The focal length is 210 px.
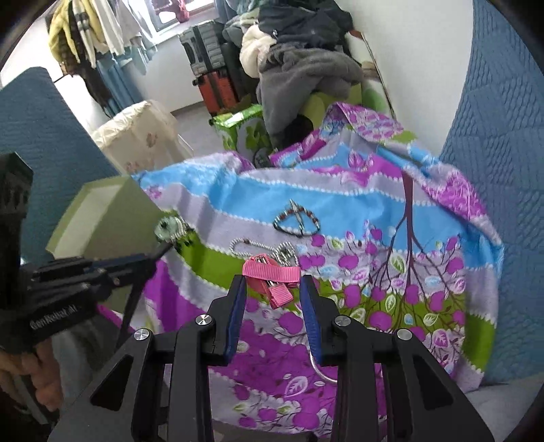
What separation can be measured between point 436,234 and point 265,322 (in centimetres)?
24.1

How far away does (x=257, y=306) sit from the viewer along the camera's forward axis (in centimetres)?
21.5

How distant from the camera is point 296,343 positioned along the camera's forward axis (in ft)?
0.607

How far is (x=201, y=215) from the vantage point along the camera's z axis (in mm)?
286

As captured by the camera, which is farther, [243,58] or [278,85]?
[243,58]

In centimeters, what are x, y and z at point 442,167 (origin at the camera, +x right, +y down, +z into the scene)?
(24.2, -8.4, 21.0)

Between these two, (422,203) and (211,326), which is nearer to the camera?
(211,326)

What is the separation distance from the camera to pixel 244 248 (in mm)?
259

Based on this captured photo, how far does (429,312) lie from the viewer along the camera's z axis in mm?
165

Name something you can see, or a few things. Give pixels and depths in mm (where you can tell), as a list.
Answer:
- red-beaded bracelet (297, 221)
- silver bead chain (265, 250)
- pink ribbon hair clip (272, 272): 119 mm
- green carton (238, 129): 657 mm

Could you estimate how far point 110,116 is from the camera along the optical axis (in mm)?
1515

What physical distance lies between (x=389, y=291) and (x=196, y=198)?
317mm

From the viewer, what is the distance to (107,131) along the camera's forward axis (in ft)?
1.518

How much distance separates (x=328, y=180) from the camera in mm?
302

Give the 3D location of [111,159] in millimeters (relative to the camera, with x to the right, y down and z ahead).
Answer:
(-456, -193, 448)

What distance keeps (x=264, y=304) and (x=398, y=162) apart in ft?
0.999

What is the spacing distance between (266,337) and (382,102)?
694 millimetres

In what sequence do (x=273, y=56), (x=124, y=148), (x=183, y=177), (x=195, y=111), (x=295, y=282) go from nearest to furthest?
1. (x=295, y=282)
2. (x=183, y=177)
3. (x=273, y=56)
4. (x=124, y=148)
5. (x=195, y=111)
